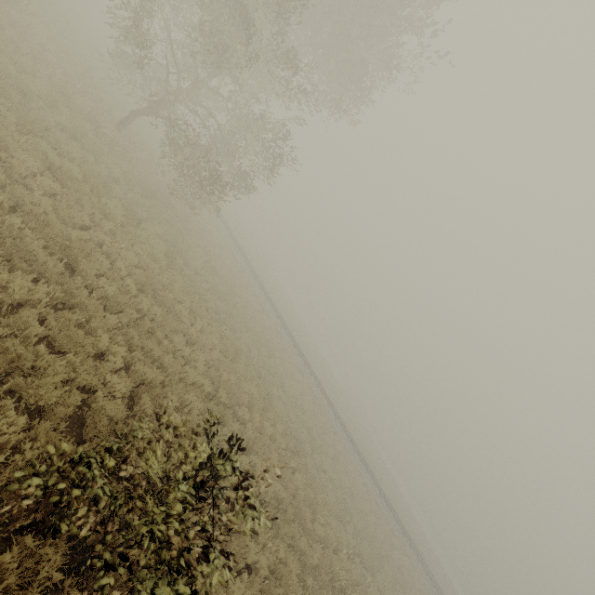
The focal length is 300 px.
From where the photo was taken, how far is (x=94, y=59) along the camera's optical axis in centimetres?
2147

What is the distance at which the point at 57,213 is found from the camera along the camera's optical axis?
25.2 feet

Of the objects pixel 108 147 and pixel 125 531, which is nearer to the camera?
pixel 125 531

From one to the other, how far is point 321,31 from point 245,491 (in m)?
19.7

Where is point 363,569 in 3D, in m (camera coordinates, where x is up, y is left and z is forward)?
(-12.16, -2.97, 13.30)

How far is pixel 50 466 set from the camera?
12.5ft

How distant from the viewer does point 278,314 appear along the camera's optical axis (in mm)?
29516

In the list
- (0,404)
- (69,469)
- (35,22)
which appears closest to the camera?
(69,469)

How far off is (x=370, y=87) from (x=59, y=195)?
53.5ft

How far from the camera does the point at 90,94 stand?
16.3m

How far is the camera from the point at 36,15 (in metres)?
14.4

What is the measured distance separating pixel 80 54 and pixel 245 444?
2360 centimetres

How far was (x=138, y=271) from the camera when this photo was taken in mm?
10062

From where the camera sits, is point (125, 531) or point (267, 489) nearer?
point (125, 531)

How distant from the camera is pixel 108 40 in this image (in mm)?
31781

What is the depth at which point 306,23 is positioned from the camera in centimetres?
1623

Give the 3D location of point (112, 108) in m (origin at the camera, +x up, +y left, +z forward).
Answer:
(11.87, 11.64, 18.67)

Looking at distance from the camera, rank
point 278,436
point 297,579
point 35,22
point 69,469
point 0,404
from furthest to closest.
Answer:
point 35,22 → point 278,436 → point 297,579 → point 0,404 → point 69,469

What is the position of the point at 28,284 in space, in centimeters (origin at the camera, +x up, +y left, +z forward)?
(24, 513, 568)

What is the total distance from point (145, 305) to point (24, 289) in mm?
3436

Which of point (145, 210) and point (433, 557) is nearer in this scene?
point (145, 210)
